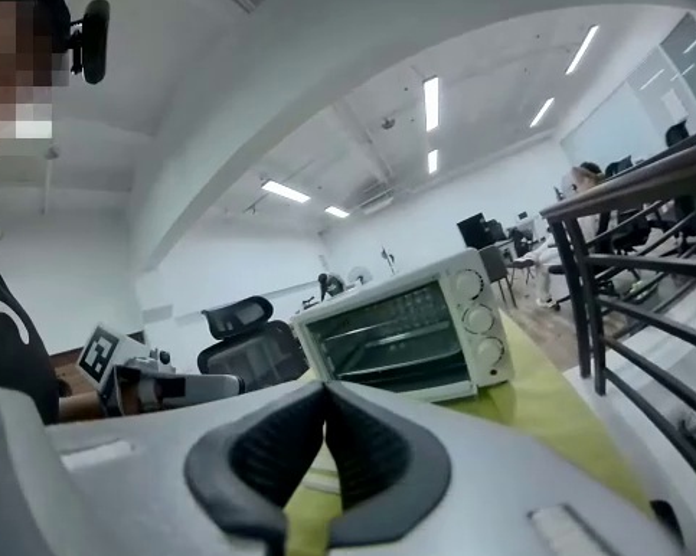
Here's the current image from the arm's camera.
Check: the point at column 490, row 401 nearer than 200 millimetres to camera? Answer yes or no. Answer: No
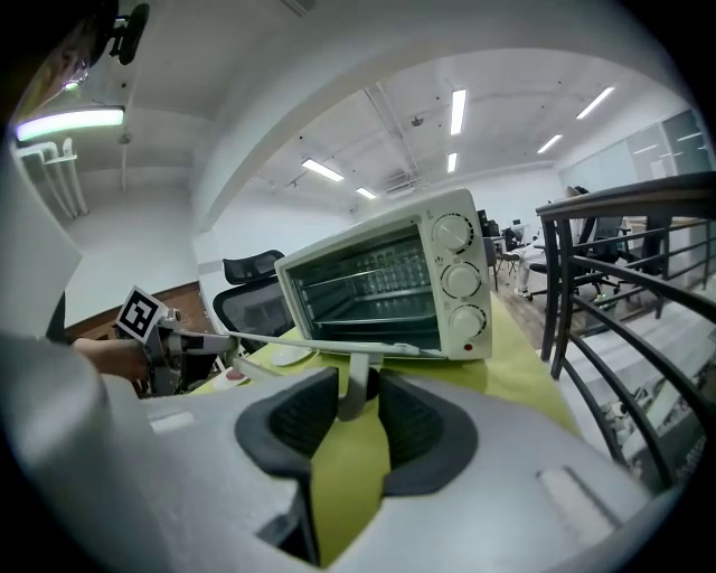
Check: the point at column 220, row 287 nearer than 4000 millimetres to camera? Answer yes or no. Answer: Yes
